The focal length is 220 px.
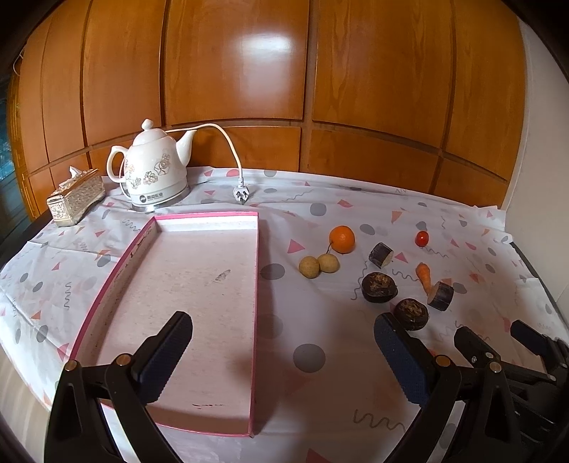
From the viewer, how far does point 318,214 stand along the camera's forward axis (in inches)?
16.01

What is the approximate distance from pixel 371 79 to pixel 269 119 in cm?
27.3

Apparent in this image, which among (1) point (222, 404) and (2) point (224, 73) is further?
(2) point (224, 73)

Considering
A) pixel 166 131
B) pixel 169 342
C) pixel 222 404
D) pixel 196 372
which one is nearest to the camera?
pixel 169 342

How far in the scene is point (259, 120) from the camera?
467 millimetres

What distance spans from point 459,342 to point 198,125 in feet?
2.110

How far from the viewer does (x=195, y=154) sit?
0.519 metres

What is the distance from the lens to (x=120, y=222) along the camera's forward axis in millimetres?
361

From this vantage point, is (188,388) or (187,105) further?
(187,105)

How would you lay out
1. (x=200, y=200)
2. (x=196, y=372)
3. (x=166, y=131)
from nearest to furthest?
(x=196, y=372) < (x=200, y=200) < (x=166, y=131)

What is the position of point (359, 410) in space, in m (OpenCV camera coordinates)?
(0.067, 0.141, 0.143)

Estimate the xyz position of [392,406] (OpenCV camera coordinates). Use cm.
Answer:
(10.0, 14.4, 14.2)

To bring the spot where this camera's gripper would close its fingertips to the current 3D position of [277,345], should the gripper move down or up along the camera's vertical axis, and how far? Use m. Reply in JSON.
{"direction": "down", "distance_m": 0.059}

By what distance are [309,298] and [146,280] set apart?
0.214 m

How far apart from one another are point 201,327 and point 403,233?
1.286 ft

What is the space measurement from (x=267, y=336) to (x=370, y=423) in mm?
133

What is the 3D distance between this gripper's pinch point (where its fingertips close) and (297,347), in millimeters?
92

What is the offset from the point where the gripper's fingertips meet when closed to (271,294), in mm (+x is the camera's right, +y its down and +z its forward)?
(-13, 18, 119)

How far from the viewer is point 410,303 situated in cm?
22.1

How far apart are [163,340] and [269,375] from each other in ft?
0.419

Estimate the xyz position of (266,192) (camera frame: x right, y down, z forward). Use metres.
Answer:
(-0.037, -0.126, 0.485)

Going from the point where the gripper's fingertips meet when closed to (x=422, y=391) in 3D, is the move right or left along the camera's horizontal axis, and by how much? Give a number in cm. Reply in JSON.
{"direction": "right", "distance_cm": 5.0}

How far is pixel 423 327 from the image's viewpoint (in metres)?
0.216

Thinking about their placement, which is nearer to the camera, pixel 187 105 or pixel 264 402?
pixel 264 402

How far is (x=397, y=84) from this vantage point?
36.3 centimetres

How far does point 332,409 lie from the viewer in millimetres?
146

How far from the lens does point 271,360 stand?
18.4 centimetres
